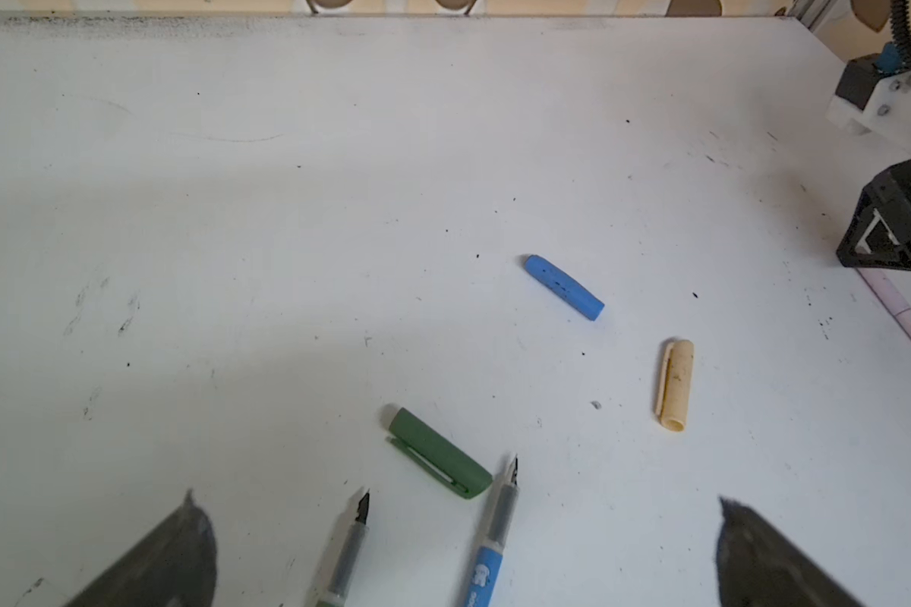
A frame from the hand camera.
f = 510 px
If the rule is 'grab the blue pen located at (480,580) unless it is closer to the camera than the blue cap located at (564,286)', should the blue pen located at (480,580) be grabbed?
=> no
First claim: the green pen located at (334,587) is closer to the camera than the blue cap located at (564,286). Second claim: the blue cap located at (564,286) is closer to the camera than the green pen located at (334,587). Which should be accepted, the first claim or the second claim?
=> the first claim
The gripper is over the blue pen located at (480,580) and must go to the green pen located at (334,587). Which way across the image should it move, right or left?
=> left
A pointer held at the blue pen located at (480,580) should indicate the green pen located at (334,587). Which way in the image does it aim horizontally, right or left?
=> left
